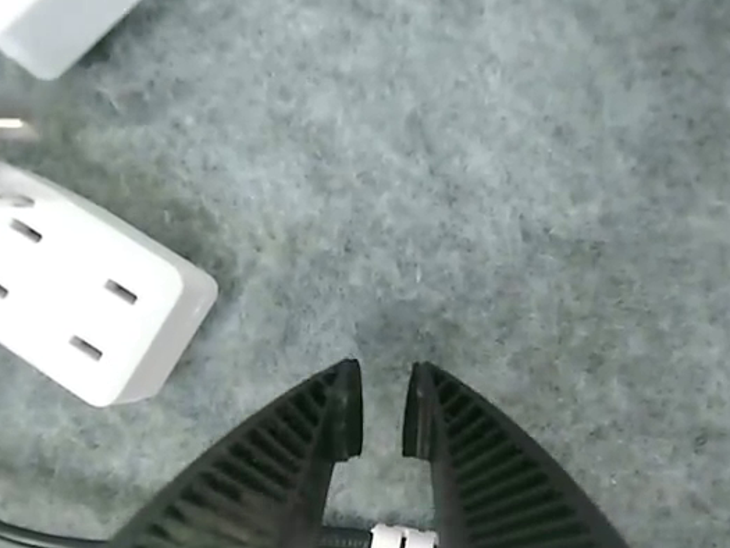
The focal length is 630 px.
### Work out how far point (x=266, y=483) is from the camera's viewpoint. A rough figure will do. Tell me briefly.
Around 0.09 m.

### Work out how far point (x=633, y=167) is from the camera's viewpoint. A rough figure will do. Tell me briefly.
Around 0.14 m.

### Work out how far point (x=260, y=25) is from the camera's viewpoint. A rough figure will do. Tell me briefly.
Around 0.14 m.

